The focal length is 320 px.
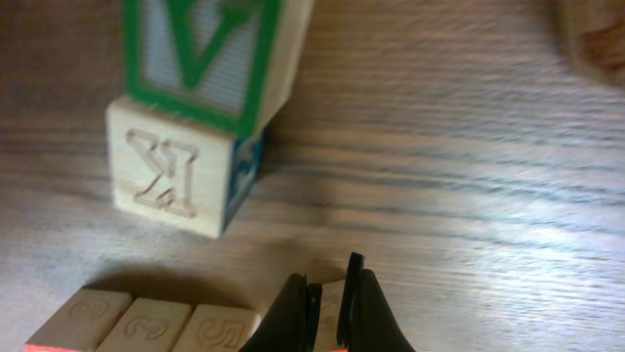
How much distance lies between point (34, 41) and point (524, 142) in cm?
15.3

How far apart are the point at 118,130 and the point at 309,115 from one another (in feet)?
0.17

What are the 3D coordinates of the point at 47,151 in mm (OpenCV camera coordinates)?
(-100, -9, 120)

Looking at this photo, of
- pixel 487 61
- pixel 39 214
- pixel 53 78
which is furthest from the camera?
pixel 39 214

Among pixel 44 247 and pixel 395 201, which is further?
pixel 44 247

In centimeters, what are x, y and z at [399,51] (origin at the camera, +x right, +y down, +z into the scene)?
(2.4, -3.3, 8.5)

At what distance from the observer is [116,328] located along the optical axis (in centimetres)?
14.0

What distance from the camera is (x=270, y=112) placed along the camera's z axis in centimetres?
7.8

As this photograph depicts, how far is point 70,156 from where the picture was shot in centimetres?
11.9

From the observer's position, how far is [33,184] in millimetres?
129

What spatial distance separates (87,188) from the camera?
0.12 meters

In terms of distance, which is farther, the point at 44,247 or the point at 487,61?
the point at 44,247

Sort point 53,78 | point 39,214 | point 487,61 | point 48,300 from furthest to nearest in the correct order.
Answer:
point 48,300
point 39,214
point 53,78
point 487,61

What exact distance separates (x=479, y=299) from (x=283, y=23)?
0.12m

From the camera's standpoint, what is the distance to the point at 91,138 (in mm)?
114

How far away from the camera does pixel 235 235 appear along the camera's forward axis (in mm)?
125

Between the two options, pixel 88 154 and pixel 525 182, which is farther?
pixel 88 154

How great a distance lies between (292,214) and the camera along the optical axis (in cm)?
11.5

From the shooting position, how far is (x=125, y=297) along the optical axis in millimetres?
151

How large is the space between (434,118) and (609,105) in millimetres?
44

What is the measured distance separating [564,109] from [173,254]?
0.481 ft

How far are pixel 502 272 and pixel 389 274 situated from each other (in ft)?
0.13

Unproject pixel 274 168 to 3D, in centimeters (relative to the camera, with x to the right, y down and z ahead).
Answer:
(-1.2, -0.2, 10.8)
